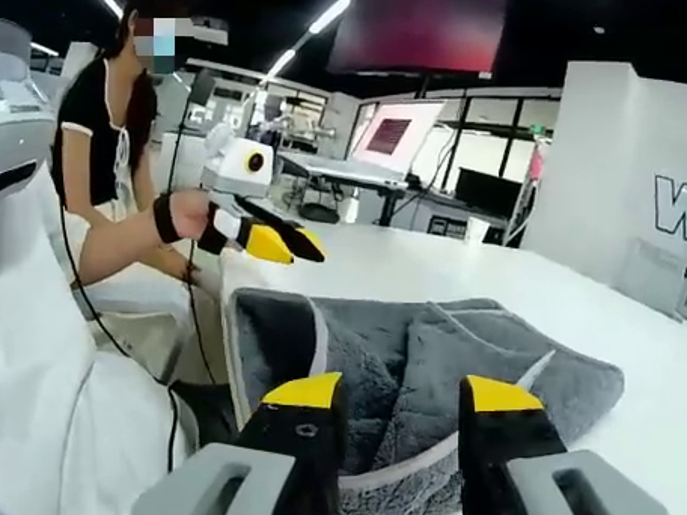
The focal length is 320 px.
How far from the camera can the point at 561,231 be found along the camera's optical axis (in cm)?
227.8

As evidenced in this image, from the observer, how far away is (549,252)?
7.783 ft

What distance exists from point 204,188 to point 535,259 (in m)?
1.081

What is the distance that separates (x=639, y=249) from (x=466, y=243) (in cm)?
197.0

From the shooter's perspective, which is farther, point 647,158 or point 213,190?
point 647,158

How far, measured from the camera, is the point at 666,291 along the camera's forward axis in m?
1.343

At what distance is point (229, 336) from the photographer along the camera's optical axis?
251 millimetres

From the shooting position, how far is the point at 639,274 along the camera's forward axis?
5.283 feet

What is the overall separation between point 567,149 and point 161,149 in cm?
442.4

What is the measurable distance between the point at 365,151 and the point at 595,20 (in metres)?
2.509

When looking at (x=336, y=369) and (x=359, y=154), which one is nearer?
(x=336, y=369)

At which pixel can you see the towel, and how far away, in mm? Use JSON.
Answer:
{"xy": [424, 384], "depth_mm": 182}

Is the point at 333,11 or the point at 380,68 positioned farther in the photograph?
the point at 333,11

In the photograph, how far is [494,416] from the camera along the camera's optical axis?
75 millimetres

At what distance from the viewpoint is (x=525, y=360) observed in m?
0.248

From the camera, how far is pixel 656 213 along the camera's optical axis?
63.55 inches

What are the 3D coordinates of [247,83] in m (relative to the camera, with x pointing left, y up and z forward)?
(1.939, 3.214, 5.221)

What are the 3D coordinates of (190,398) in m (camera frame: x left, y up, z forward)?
(0.208, -0.186, 0.358)
